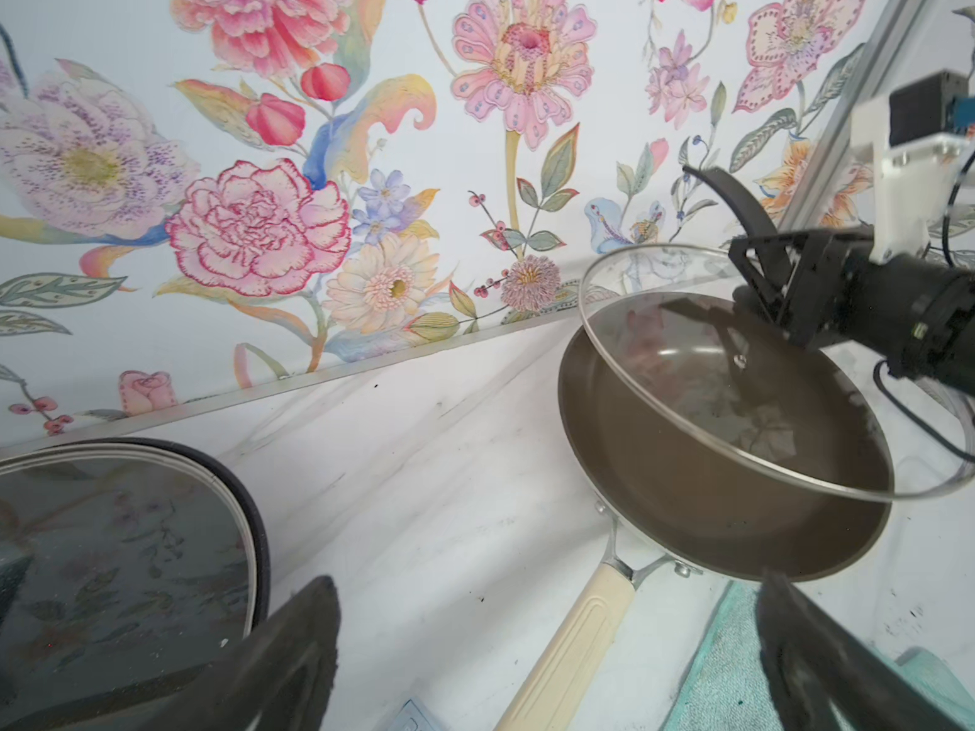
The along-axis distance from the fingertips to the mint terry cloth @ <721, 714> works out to 10.9cm.
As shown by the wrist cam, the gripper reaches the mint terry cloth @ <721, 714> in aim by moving down.
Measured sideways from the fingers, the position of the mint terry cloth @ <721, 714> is 12.9cm right.
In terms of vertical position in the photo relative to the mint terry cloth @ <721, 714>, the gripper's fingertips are further up.
